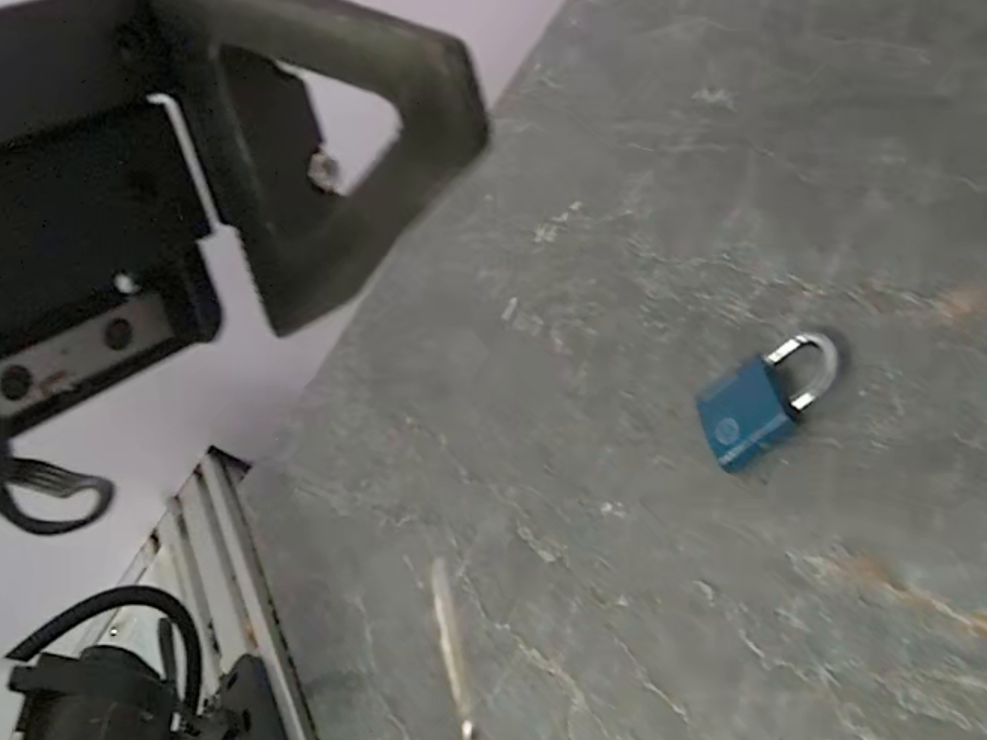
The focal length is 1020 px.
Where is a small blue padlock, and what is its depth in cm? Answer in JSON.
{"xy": [748, 415], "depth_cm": 41.2}
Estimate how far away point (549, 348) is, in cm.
55.0
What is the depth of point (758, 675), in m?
0.369
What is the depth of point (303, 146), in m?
0.186
